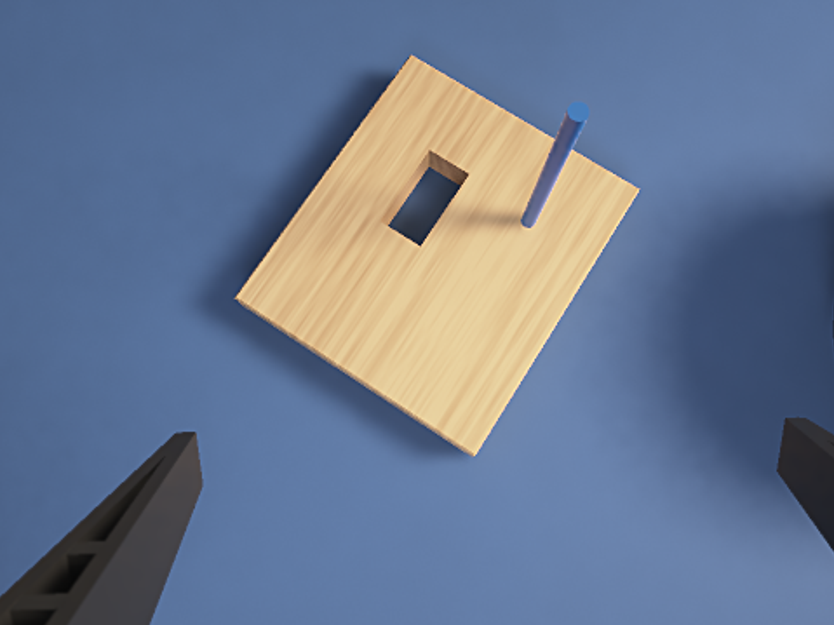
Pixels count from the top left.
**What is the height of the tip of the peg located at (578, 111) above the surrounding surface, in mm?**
67

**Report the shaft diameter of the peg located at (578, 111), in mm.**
4

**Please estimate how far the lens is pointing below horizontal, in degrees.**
79

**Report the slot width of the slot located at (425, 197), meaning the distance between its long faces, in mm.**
14

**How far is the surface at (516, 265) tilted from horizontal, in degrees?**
0

